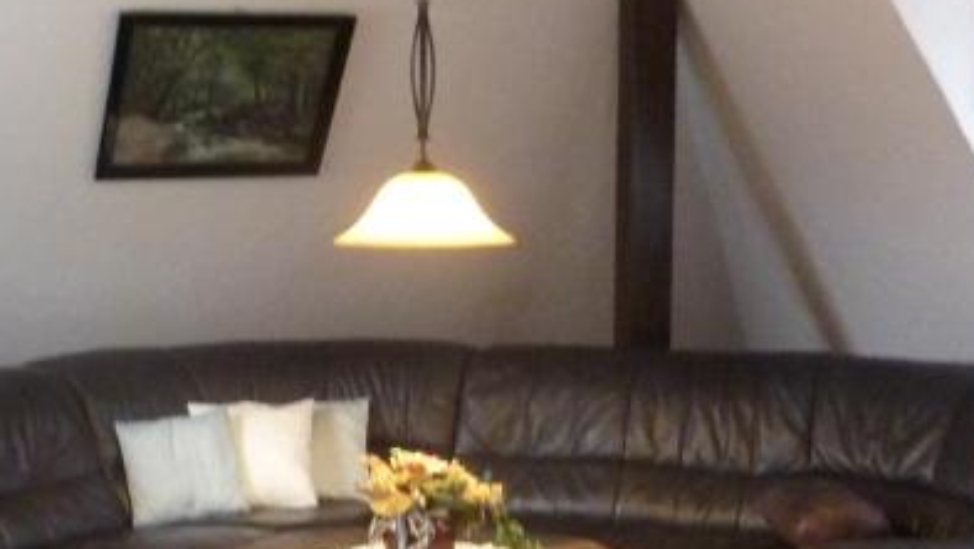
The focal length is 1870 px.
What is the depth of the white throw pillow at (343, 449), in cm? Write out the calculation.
Endpoints: (340, 398), (338, 501)
Actual size ≈ 33.3 cm
Size in the image = sqrt((340 - 338)^2 + (501 - 398)^2) = 103 px
Depth = focal length * actual size / size in the image = 1870 * 33.3 / 103 = 604.6 cm
